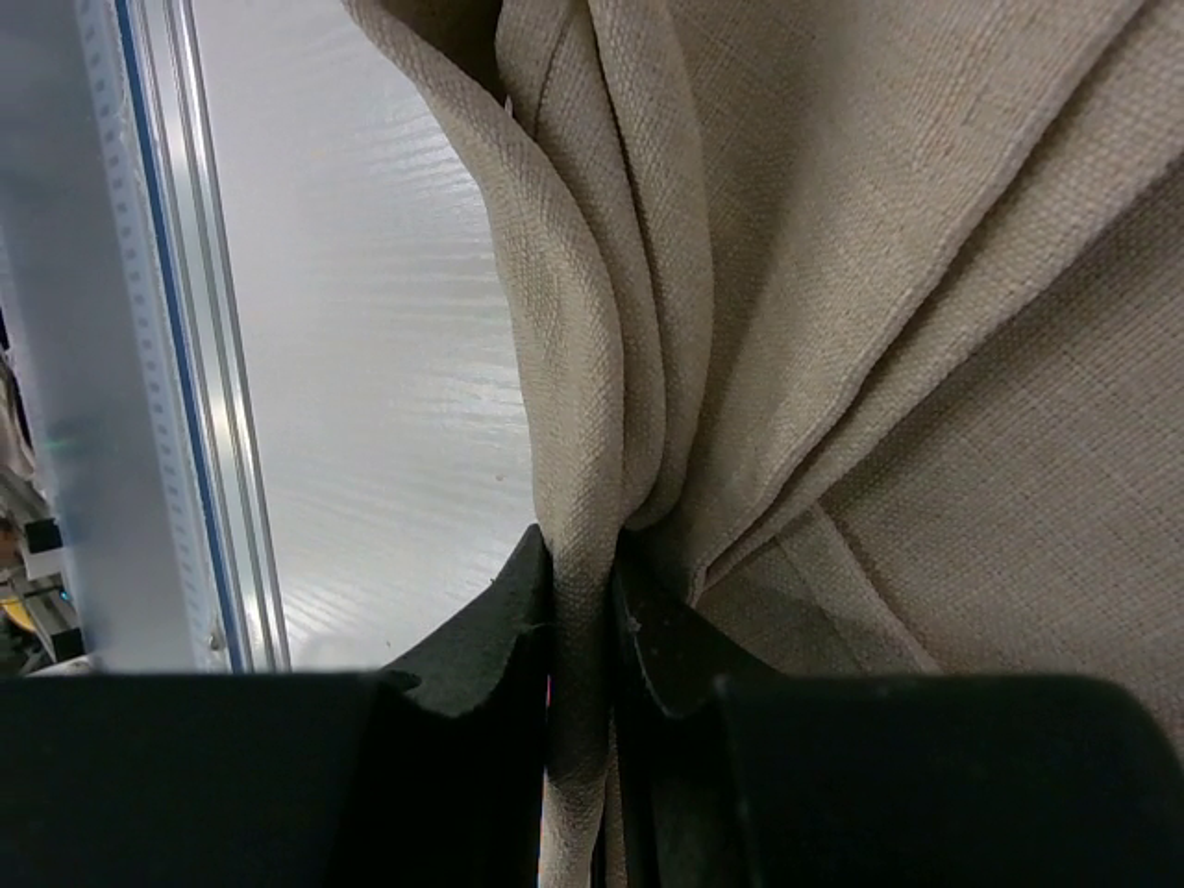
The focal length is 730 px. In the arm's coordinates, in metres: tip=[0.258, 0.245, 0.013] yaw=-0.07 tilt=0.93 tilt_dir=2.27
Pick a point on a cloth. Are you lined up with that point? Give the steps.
Cloth: at (840, 337)
Going straight down, the gripper lands at: (611, 533)
Error right in the image: about 0.052 m
Error up in the image: about 0.047 m
Image right, in the arm's axes = (cos(yaw), sin(yaw)) = (cos(-0.07), sin(-0.07)) = (0.998, -0.070)
Image up, in the arm's axes = (-sin(yaw), cos(yaw)) = (0.070, 0.998)
Move = error right * image right + error up * image up = 0.052 * (0.998, -0.070) + 0.047 * (0.070, 0.998) = (0.055, 0.043) m
New position = tip + move = (0.258, 0.245) + (0.055, 0.043) = (0.313, 0.288) m
Length of the move = sqrt(0.055^2 + 0.043^2) = 0.070 m
Lined up (within 0.02 m)? 0.070 >= 0.02, so no
